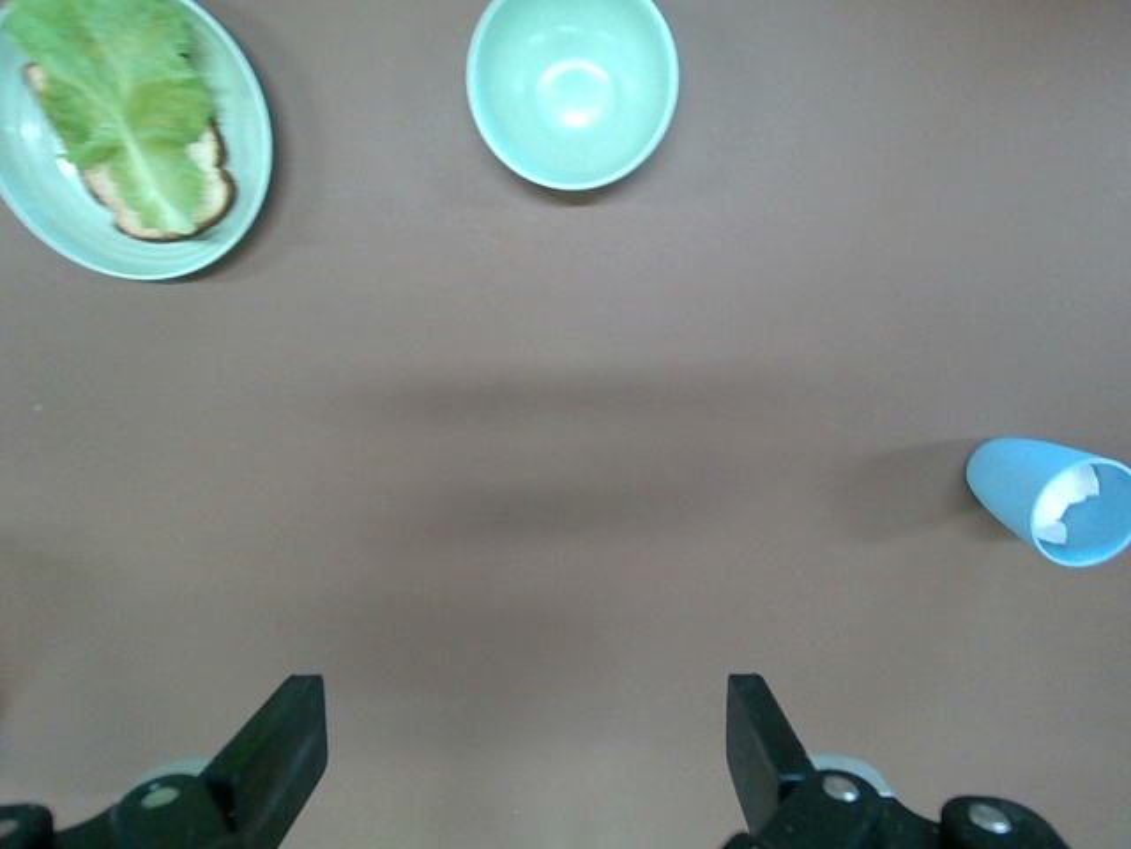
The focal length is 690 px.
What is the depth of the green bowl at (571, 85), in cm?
45.0
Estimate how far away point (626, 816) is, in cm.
64.4
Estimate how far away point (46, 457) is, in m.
0.55
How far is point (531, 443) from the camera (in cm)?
55.2
